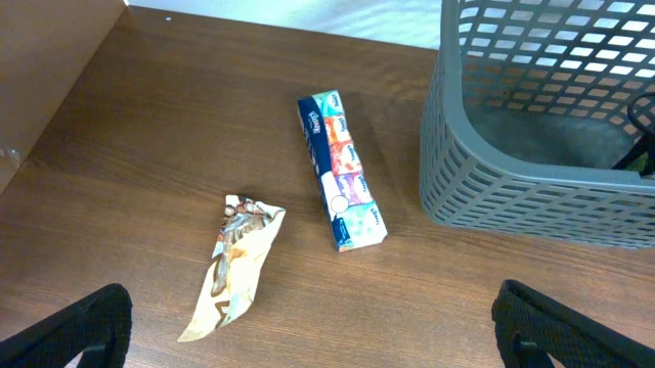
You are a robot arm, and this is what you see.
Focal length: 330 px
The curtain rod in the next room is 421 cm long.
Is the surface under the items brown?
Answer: Yes, the surface is brown.
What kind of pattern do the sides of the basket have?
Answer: Rows of slotted openings
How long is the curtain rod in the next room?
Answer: 421 cm
How wide should I open the fingers to get around the item at (343, 168) (cm)? Number only.
Answer: 7.2
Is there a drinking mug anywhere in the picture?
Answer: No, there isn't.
